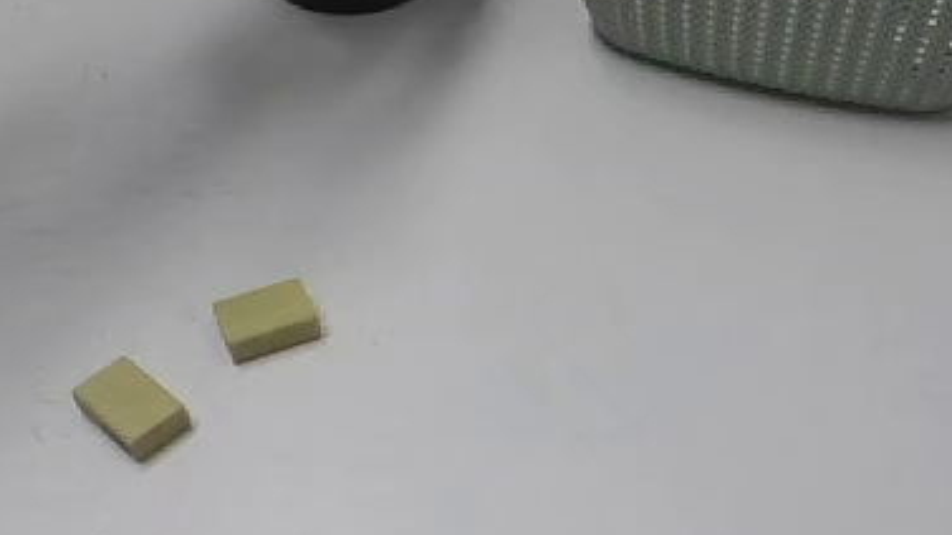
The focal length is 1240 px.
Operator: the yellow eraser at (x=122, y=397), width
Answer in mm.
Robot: 21 millimetres
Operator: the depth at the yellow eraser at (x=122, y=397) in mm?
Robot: 390 millimetres
